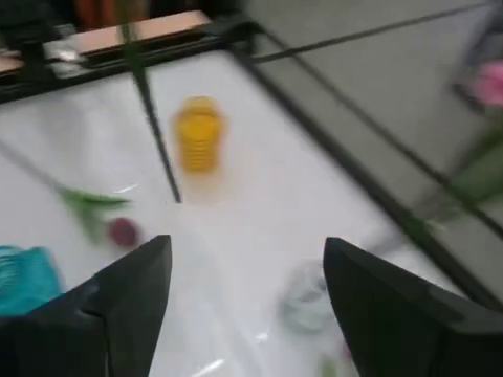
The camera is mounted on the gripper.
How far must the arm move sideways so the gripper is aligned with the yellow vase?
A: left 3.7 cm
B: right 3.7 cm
A
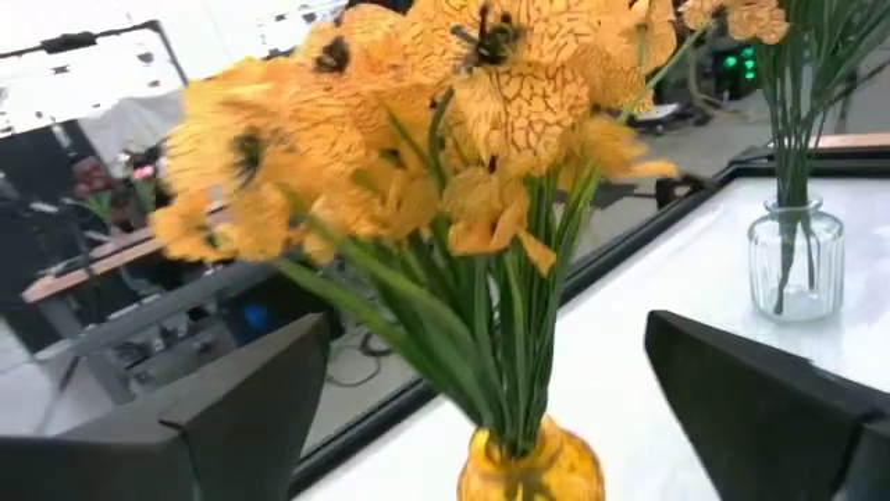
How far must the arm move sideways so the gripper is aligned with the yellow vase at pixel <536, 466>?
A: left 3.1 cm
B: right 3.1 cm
B
